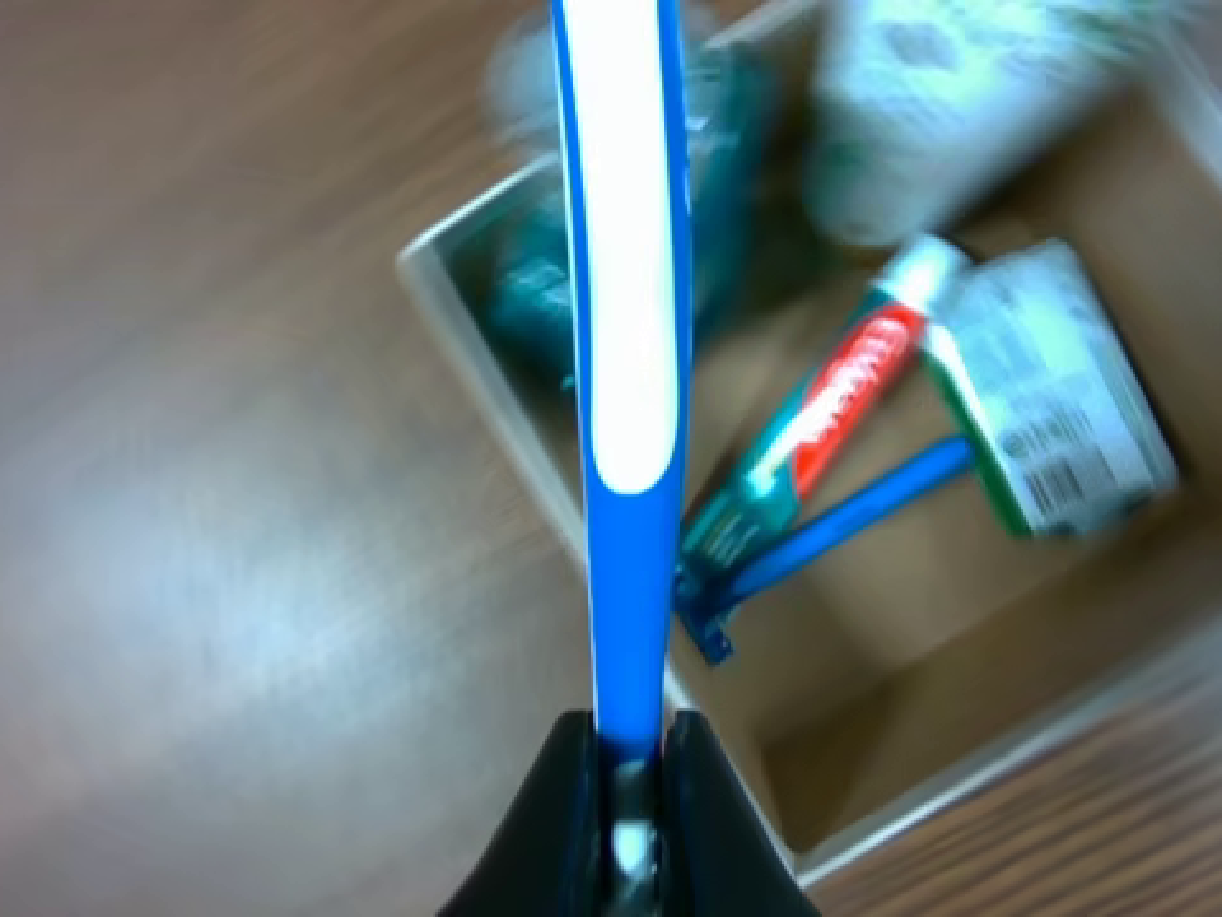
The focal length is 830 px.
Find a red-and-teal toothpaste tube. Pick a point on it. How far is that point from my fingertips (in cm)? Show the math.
Where the fingertips would meet: at (631, 753), depth ≈ 9.5 cm
Red-and-teal toothpaste tube: at (749, 513), depth ≈ 28.5 cm
Forward = object depth − fingertip depth = 28.5 − 9.5 = 19.0 cm
Right of the fingertips ≈ 3.9 cm
Down from the fingertips ≈ -1.6 cm
Straight-line distance = √(forward² + right² + down²) = √(19.0² + 3.9² + (-1.6)²) = 19.5 cm
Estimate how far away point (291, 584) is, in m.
0.314
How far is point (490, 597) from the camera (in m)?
0.307
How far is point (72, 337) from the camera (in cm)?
32.8
